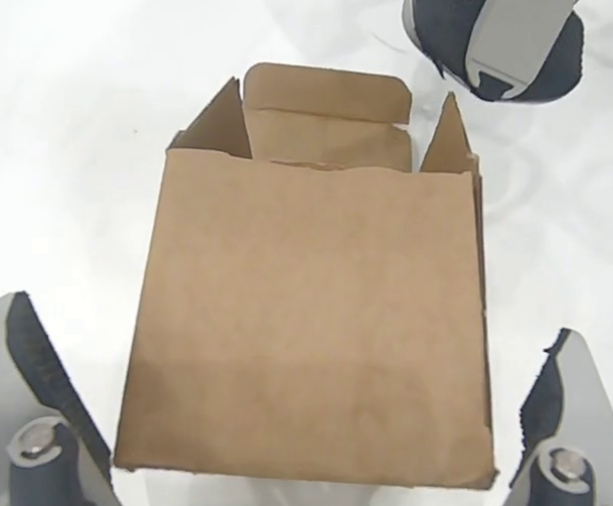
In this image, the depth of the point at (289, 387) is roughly 0.101 meters.
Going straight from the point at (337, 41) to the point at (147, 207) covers 0.133 meters.
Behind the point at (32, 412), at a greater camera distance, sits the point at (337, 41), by 0.186 meters.
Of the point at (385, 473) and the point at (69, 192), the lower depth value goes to the point at (385, 473).
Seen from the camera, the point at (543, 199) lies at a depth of 0.224 meters.
